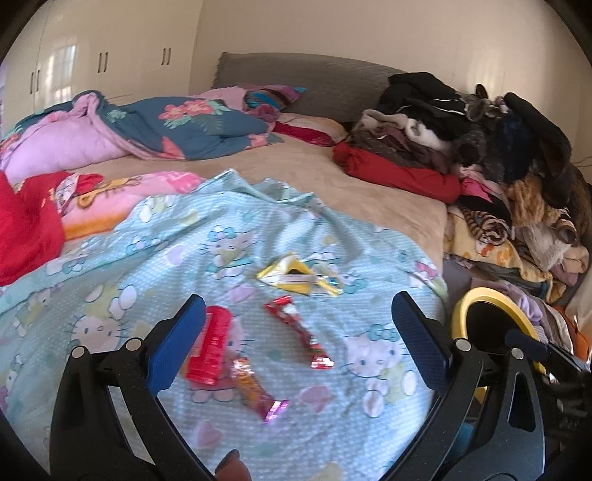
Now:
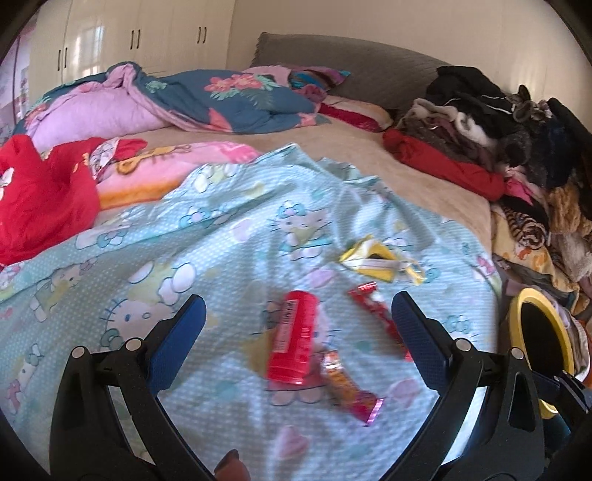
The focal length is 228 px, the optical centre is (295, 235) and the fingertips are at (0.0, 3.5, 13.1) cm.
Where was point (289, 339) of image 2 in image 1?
[201, 346]
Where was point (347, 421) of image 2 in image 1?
[256, 420]
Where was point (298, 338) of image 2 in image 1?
[208, 345]
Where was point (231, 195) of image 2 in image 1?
[169, 223]
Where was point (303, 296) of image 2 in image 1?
[216, 310]
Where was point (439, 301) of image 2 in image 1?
[363, 311]
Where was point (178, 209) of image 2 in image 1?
[125, 239]
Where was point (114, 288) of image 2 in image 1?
[75, 307]
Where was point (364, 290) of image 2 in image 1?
[279, 304]
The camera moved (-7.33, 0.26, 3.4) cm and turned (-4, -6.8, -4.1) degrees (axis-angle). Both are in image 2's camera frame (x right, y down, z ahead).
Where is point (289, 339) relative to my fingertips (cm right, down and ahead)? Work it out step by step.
Match in image 1: (201, 346)
Lens distortion: too large to triangulate
Depth by eye ≈ 18.1 cm
Right of the camera ≈ -0.5 cm
Down from the camera ≈ 8.9 cm
From the fingertips = (right, down, depth) - fingertips = (-0.5, 8.9, 18.1) - (0.0, 3.5, 13.1) = (-0.5, 5.4, 5.0) cm
Between the fingers? no
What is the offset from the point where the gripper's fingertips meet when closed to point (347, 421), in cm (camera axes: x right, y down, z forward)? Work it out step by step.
Match in image 1: (256, 420)
Lens distortion: too large to triangulate
Depth by eye ≈ 14.2 cm
Right of the camera ≈ 4.4 cm
Down from the camera ≈ 15.9 cm
From the fingertips = (right, down, depth) - fingertips = (4.4, 15.9, 14.2) - (0.0, 3.5, 13.1) = (4.4, 12.4, 1.1) cm
Between the fingers? no
